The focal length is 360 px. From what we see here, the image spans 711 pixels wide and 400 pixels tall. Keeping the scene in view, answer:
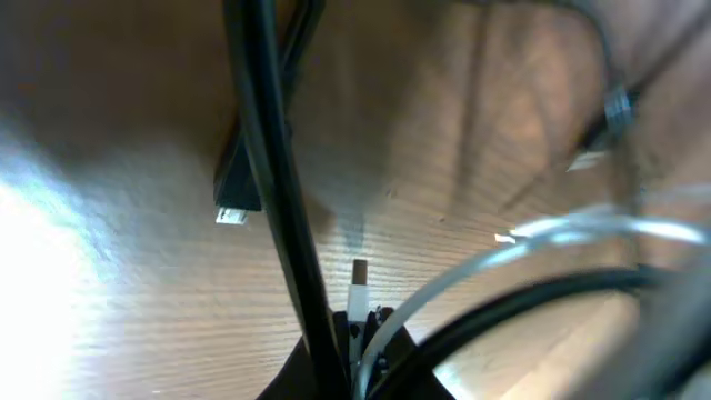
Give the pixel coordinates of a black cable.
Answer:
(278, 200)

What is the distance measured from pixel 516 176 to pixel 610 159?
87 millimetres

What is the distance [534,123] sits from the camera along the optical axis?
0.432 ft

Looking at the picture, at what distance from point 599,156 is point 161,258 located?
20.2 cm

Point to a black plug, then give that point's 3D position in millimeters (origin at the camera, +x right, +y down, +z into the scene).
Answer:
(237, 190), at (-27, -2, 80)

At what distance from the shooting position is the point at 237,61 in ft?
0.209

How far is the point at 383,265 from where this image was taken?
0.140 metres

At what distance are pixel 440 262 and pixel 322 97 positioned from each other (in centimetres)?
11.2

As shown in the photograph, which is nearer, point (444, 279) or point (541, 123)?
point (541, 123)

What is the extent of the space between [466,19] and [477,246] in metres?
0.117

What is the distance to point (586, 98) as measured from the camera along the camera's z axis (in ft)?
0.458

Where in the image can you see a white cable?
[533, 240]

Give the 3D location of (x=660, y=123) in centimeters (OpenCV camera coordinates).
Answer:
(17.1, -4.3, 20.3)

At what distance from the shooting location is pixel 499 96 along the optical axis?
0.110 meters

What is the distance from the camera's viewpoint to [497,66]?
0.101 metres

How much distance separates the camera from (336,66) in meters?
0.076

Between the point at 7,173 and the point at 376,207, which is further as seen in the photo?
the point at 376,207

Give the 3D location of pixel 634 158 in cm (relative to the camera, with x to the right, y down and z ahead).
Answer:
(16.9, -2.6, 21.9)

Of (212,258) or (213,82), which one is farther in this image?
(212,258)

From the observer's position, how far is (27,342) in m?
0.080
